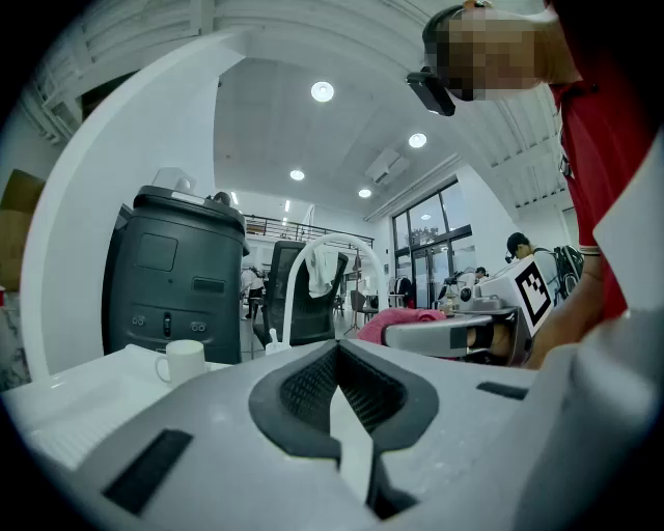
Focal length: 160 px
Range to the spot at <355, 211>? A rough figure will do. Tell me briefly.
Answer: Looks like 5.8 m.
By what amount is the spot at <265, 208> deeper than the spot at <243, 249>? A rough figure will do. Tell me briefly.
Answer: by 4.5 m
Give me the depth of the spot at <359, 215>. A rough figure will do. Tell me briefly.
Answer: Roughly 5.9 m.
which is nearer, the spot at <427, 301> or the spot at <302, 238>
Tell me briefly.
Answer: The spot at <427, 301>, by the look of it.
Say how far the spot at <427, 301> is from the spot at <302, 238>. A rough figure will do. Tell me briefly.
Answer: Approximately 4.4 m.
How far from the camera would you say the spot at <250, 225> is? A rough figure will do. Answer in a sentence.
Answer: Its depth is about 4.6 m.
